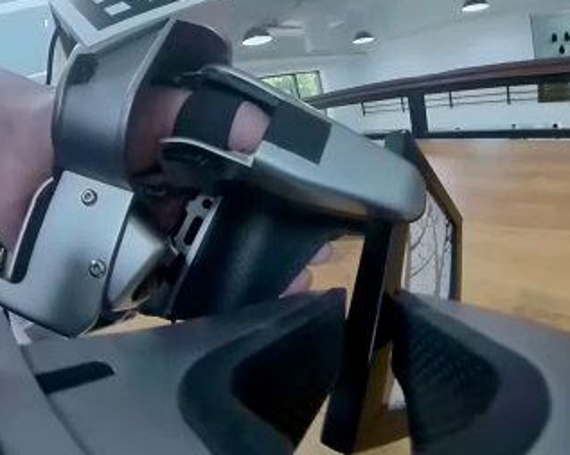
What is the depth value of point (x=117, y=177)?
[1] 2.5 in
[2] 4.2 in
[2]
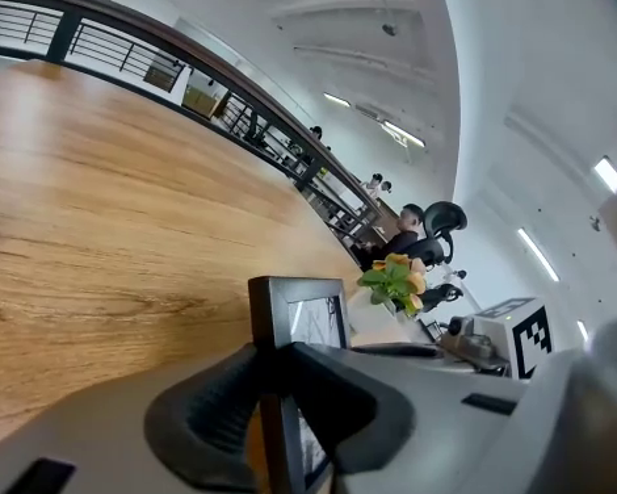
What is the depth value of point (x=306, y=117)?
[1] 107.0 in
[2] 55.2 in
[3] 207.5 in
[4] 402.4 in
[3]
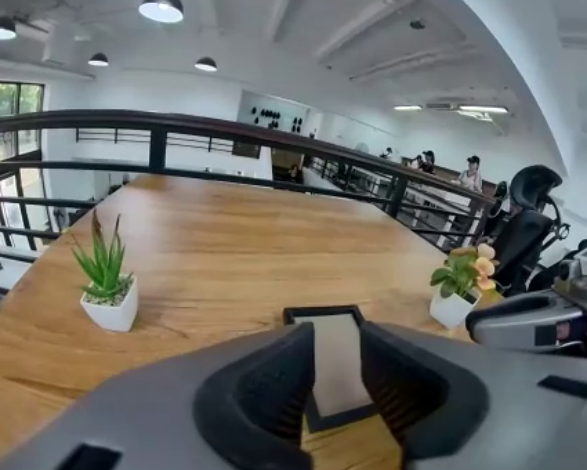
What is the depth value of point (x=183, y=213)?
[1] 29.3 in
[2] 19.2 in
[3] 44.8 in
[2]
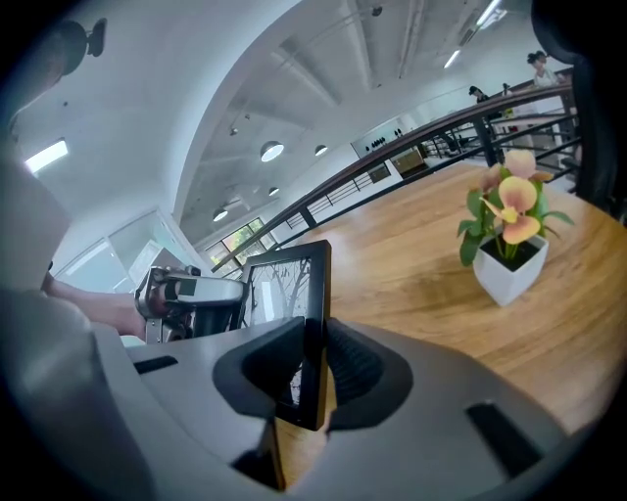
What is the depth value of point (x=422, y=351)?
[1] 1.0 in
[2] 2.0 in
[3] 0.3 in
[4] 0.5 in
[2]
